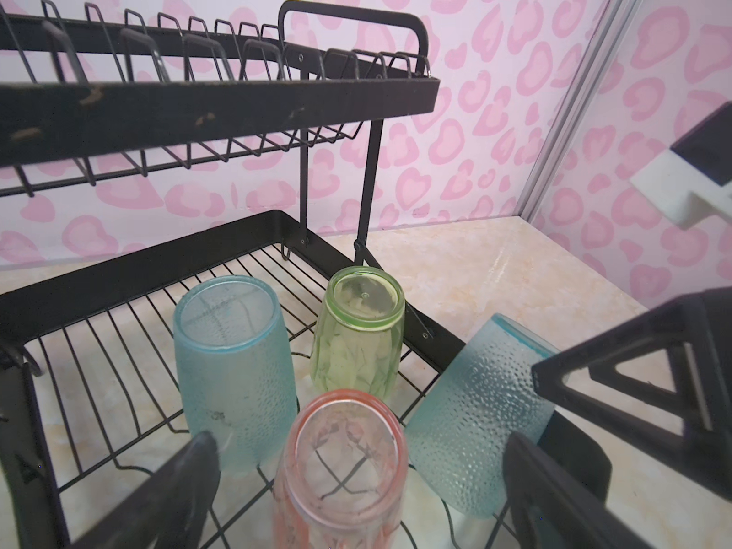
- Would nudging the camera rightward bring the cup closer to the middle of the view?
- no
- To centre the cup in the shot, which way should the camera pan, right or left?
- left
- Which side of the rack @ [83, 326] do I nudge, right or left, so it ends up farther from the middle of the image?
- right
